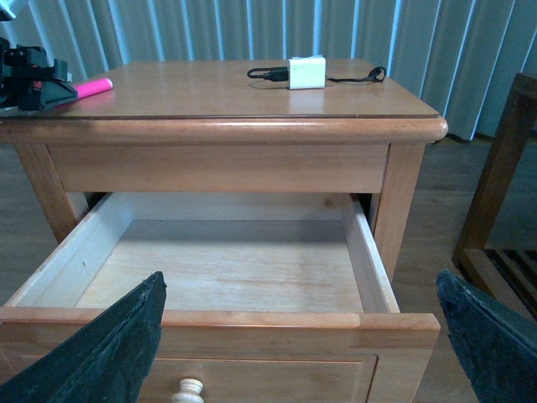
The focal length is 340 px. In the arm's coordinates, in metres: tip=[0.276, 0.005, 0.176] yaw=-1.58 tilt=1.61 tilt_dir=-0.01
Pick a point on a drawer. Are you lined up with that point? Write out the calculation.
Drawer: pixel (209, 319)
Going straight down, the gripper lands: below the picture
Gap right in the picture ≈ -0.055 m
Gap up in the picture ≈ 0.094 m
Picture right, in the arm's axes = (cos(yaw), sin(yaw)) = (cos(-1.58), sin(-1.58)) = (-0.009, -1.000)
Picture up, in the arm's axes = (-sin(yaw), cos(yaw)) = (1.000, -0.009)
Move = gap right × picture right + gap up × picture up = -0.055 × (-0.009, -1.000) + 0.094 × (1.000, -0.009) = (0.094, 0.054) m
Goal = tip + move = (0.276, 0.005) + (0.094, 0.054) = (0.370, 0.059) m
Length of the move = √(0.094² + 0.054²) = 0.108 m
Lined up (within 0.02 m)? 0.108 ≥ 0.02, so no
